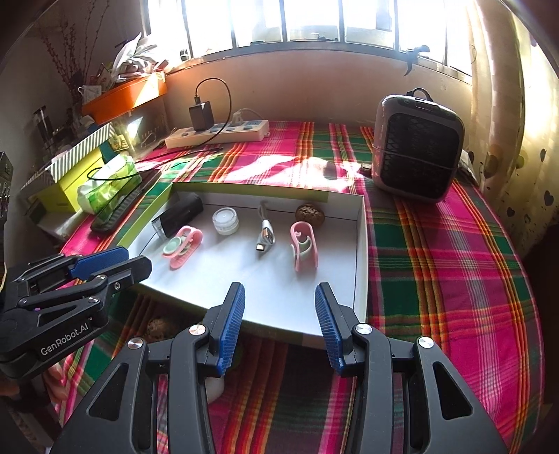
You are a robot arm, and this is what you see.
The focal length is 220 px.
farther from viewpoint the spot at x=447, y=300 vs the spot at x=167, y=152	spot at x=167, y=152
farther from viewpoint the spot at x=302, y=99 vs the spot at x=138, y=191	spot at x=302, y=99
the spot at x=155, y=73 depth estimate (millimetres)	393
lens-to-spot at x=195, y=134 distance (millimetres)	430
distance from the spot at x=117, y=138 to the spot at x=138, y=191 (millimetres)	335
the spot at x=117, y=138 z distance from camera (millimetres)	449
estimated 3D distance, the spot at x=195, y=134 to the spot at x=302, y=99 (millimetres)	280
